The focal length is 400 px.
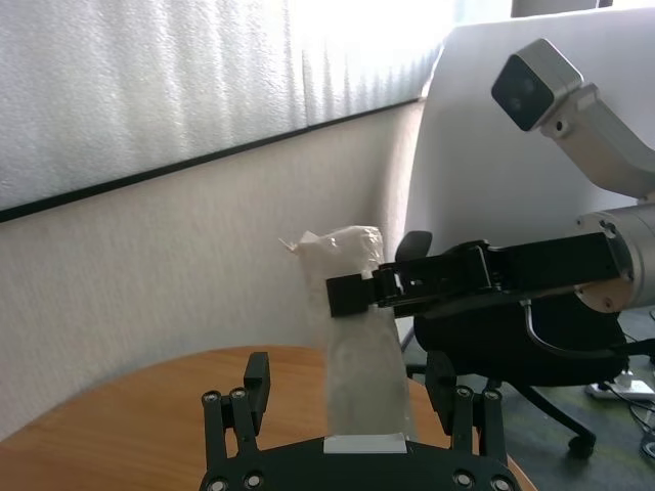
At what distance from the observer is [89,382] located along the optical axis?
520mm

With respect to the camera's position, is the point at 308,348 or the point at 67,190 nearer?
the point at 67,190

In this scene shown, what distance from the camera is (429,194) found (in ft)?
4.32

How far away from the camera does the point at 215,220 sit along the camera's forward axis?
0.67m

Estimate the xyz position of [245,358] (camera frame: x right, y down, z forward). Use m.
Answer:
(-0.105, 0.147, 0.543)

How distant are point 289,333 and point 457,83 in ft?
3.06

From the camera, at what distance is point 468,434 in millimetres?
124

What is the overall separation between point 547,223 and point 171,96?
110.2cm

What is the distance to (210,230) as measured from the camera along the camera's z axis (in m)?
0.66

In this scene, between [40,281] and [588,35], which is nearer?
[40,281]

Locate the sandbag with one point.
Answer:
[359,348]

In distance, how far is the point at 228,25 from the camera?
0.58 metres

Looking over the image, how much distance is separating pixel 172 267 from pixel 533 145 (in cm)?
106.5

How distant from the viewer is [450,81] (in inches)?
49.81

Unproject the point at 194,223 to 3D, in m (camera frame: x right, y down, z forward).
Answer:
(-0.201, -0.041, 0.630)

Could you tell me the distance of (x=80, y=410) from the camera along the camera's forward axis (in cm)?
47.7

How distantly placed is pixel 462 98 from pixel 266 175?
791 millimetres

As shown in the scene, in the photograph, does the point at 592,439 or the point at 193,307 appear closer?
the point at 193,307
